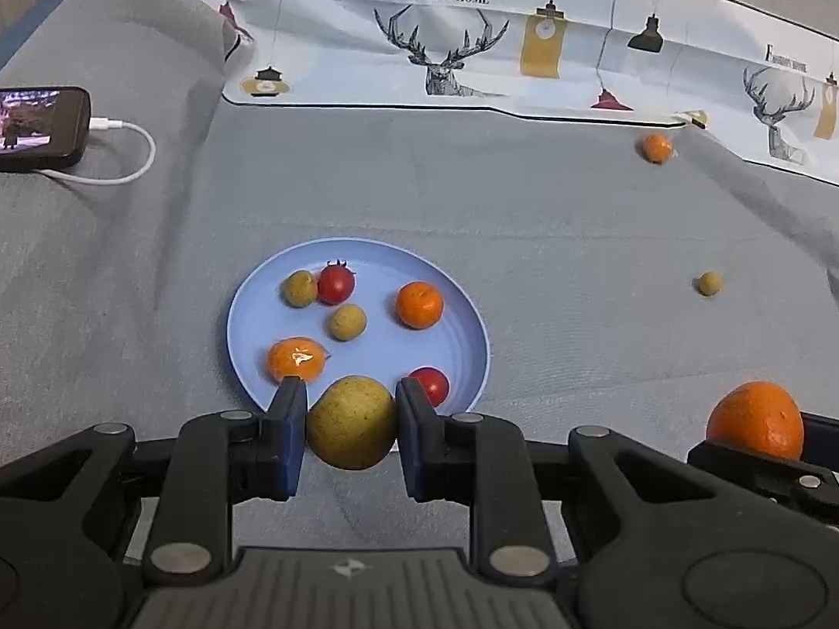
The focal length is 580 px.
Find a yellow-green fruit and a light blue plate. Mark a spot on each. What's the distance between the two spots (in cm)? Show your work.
Yellow-green fruit: at (351, 424), depth: about 12.5 cm
Light blue plate: at (390, 350), depth: about 44.8 cm
Gap in the image plane: about 4.8 cm
Depth gap = 44.8 - 12.5 = 32.3 cm
Distance = sqrt(gap in the image plane^2 + depth gap^2) = sqrt(4.8^2 + 32.3^2) = 32.7 cm
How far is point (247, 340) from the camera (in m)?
0.43
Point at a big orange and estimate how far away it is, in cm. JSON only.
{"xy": [759, 417], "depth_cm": 15.0}
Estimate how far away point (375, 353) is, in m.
0.45
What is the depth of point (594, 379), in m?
0.46
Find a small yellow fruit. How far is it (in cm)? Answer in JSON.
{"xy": [299, 290], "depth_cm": 45.7}
